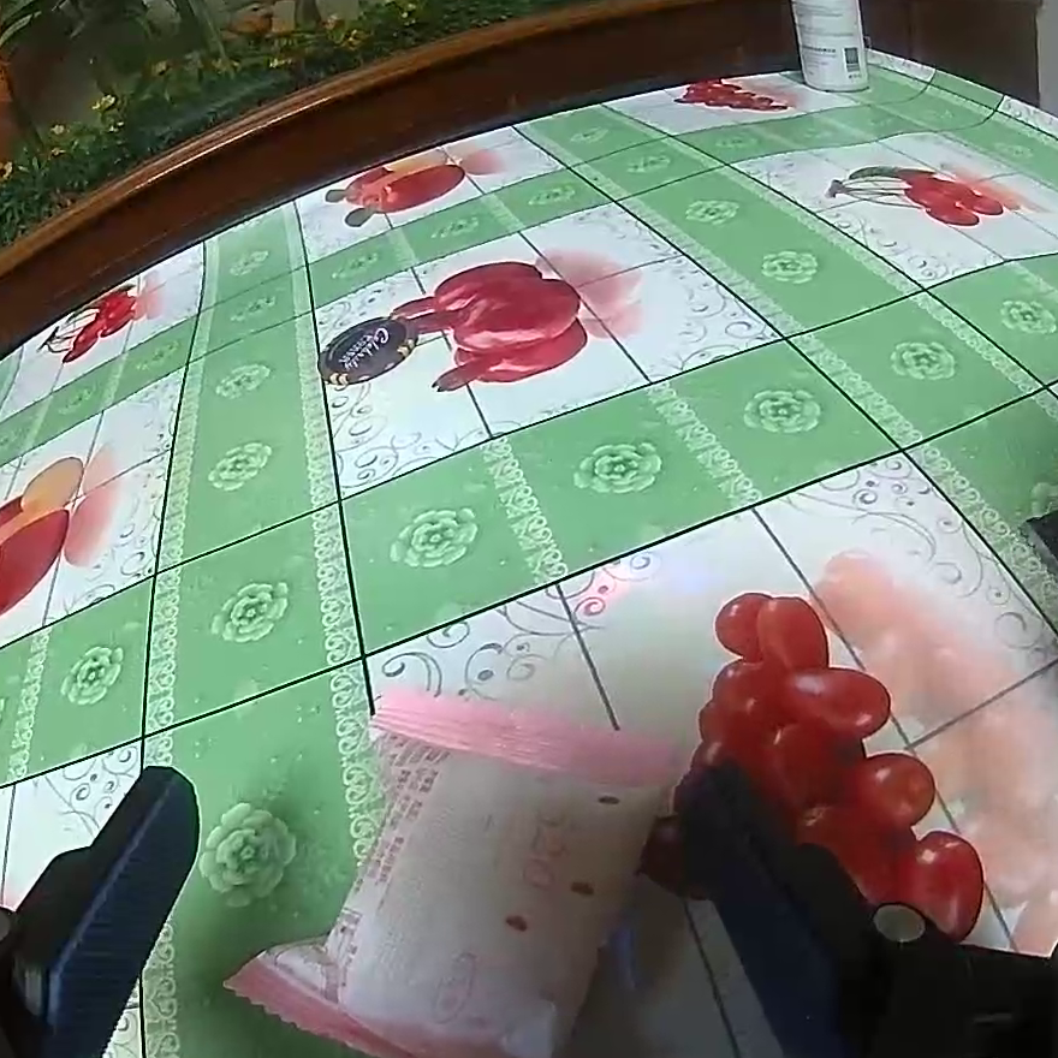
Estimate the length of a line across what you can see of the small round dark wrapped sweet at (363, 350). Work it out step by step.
Actual span ≈ 3.5 cm
Edges: (320, 370), (411, 330)
Span in the image = √((411 - 320)² + (370 - 330)²) = 99 px
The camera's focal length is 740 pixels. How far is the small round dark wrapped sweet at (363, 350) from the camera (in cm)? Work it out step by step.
Distance = focal length × actual span / span in the image = 740 × 3.5 / 99 = 26.2 cm
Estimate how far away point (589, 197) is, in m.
0.299
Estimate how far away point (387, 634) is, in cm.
16.8
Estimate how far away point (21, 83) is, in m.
0.781
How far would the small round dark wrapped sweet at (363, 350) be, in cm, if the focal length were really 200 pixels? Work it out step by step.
Distance = focal length × actual span / span in the image = 200 × 3.5 / 99 = 7.1 cm
